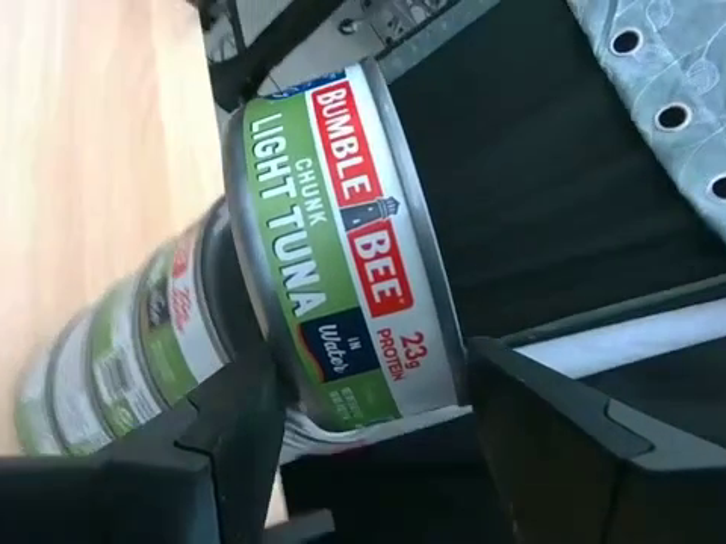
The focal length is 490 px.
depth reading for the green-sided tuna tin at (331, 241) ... 0.090 m
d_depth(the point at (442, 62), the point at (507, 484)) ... 1.076 m
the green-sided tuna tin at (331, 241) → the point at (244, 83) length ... 2.295 m
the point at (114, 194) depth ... 0.263 m
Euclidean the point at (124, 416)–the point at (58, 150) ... 0.179 m
